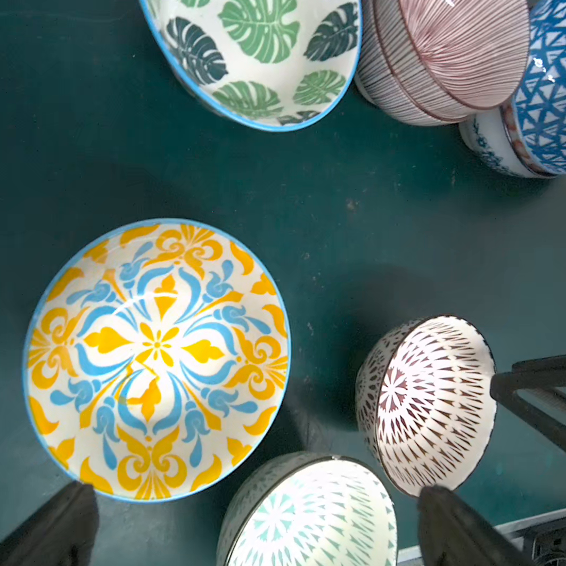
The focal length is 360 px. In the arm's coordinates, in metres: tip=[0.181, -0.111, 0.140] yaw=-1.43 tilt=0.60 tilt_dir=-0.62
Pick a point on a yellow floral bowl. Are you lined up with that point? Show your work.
Yellow floral bowl: at (158, 359)
Spot straight below the gripper: (168, 388)
Gap right in the picture: about -0.005 m
Gap up in the picture: about 0.015 m
Picture right, in the arm's axes = (cos(yaw), sin(yaw)) = (cos(-1.43), sin(-1.43)) = (0.140, -0.990)
Picture up, in the arm's axes = (-sin(yaw), cos(yaw)) = (0.990, 0.140)
Move = gap right * picture right + gap up * picture up = -0.005 * (0.140, -0.990) + 0.015 * (0.990, 0.140) = (0.014, 0.007) m
Target = tip + move = (0.181, -0.111) + (0.014, 0.007) = (0.195, -0.104) m
Length of the move = sqrt(0.014^2 + 0.007^2) = 0.016 m
Lined up (within 0.02 m)? 0.016 < 0.02, so yes
